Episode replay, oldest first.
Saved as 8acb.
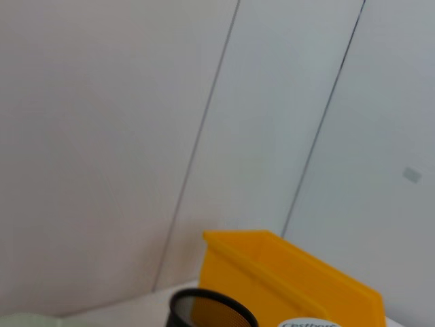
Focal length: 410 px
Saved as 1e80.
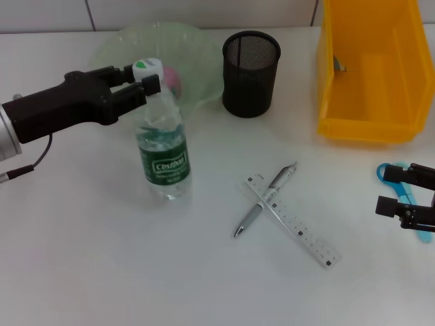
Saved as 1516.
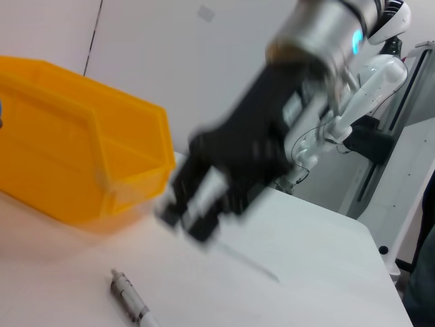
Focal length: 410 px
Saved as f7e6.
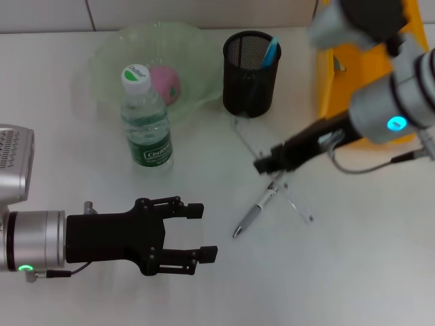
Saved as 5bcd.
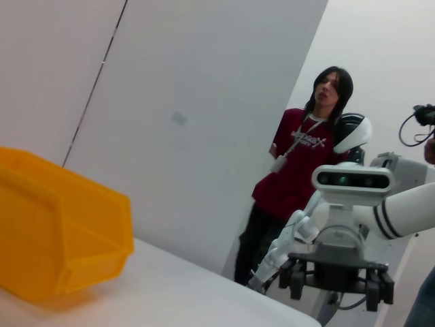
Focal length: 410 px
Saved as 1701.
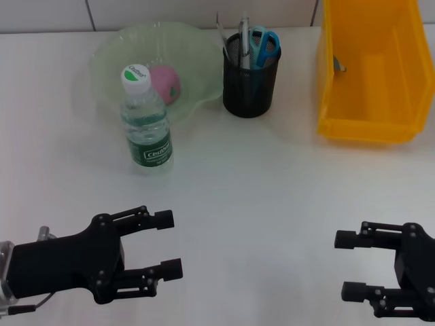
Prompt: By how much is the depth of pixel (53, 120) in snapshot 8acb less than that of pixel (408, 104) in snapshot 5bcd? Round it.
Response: 210 centimeters

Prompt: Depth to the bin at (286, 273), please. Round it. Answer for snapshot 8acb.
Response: 58 centimeters

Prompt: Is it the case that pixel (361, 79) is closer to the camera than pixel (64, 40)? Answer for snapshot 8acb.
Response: No

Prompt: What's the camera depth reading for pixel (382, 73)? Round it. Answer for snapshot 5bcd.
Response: 251 centimeters

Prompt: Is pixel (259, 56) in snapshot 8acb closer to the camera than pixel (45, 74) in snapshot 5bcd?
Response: Yes

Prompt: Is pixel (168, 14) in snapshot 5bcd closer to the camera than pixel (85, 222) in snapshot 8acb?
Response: No

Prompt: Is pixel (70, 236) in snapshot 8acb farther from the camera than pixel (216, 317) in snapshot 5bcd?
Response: No

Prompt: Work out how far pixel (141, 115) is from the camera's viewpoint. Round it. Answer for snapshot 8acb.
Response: 47 centimeters

